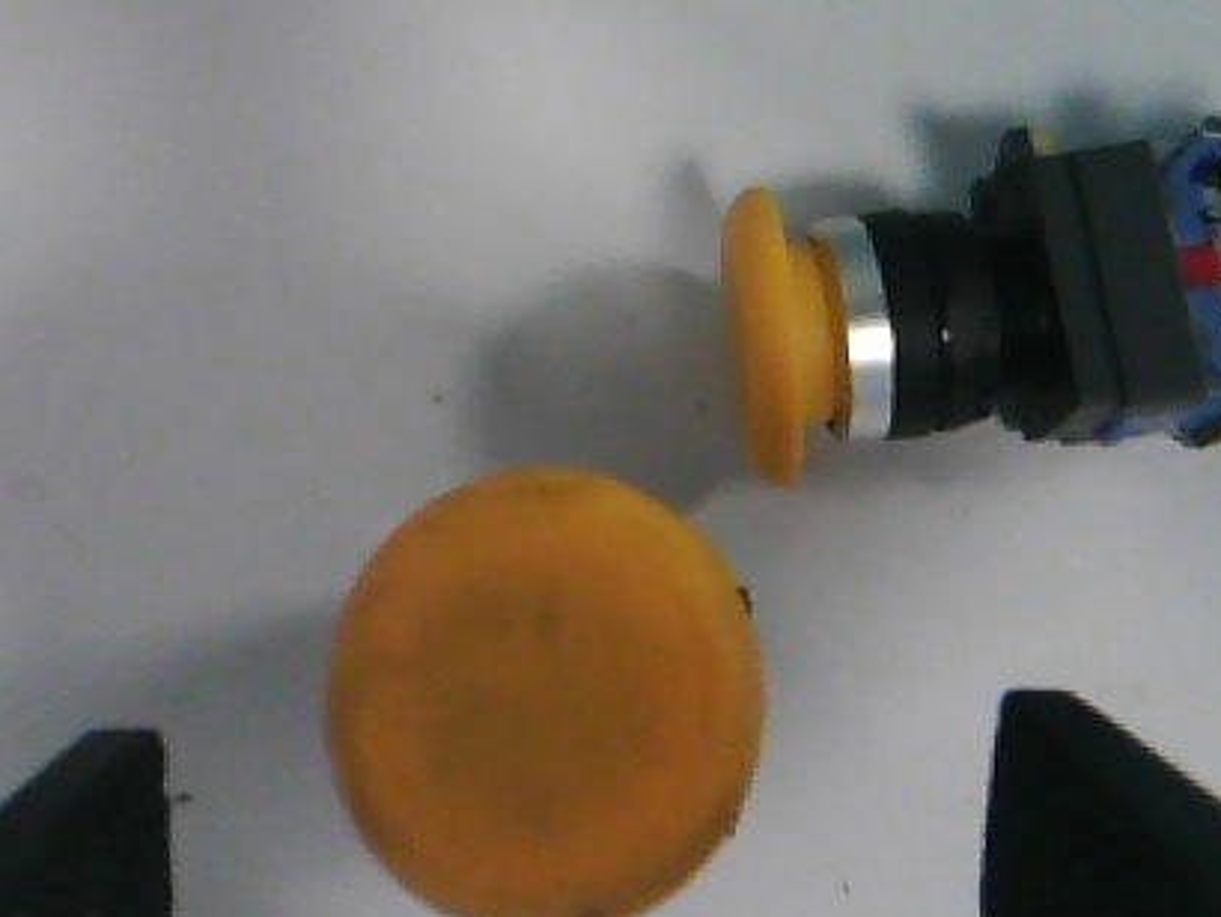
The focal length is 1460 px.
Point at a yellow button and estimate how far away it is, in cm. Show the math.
Pixel: (546, 665)
Opposite edges: (329, 701), (760, 701)
Apparent size = 760 − 329 = 431 px
Actual size ≈ 3.8 cm
Distance = focal length × actual size / apparent size = 1460 × 3.8 / 431 = 12.9 cm
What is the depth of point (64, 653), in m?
0.205
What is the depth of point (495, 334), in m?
0.211
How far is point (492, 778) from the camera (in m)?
0.124
